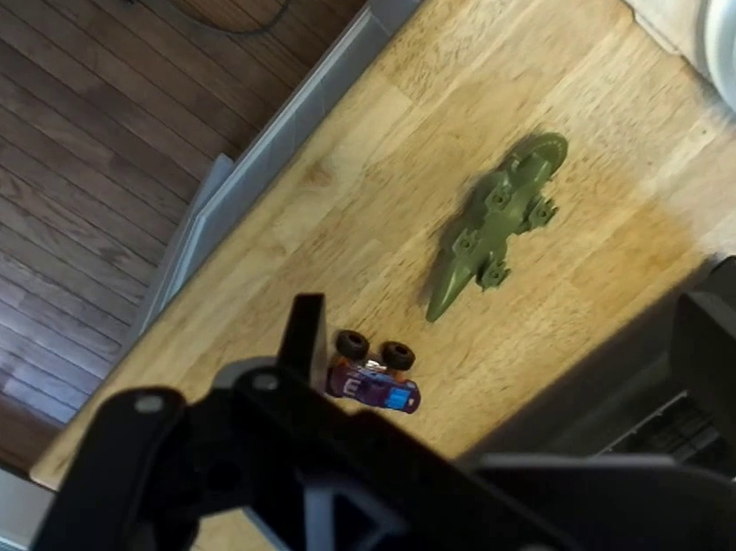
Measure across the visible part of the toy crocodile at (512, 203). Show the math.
Actual span ≈ 16.5 cm
Edge pixels: (426, 315), (563, 137)
Span in pixels = √((563 − 426)² + (315 − 137)²) = 225 px
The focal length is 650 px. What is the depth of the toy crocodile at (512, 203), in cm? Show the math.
Distance = focal length × actual span ÷ span in pixels = 650 × 16.5 ÷ 225 = 47.7 cm
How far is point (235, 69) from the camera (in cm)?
134.5
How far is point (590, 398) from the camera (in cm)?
56.9
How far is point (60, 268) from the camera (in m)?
1.516
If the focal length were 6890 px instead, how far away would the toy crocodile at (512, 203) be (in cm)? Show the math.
Distance = focal length × actual span ÷ span in pixels = 6890 × 16.5 ÷ 225 = 505.3 cm
